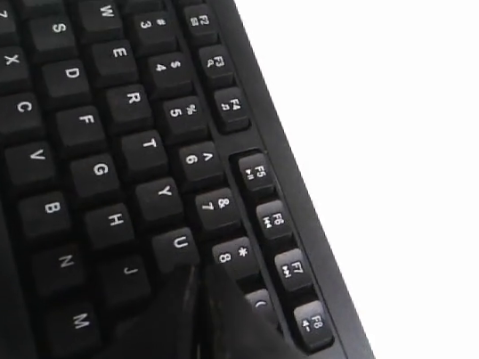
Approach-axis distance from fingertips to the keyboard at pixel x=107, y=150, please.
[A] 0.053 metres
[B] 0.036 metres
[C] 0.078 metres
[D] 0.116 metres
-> A
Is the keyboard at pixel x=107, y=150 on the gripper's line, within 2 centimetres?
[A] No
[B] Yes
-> A
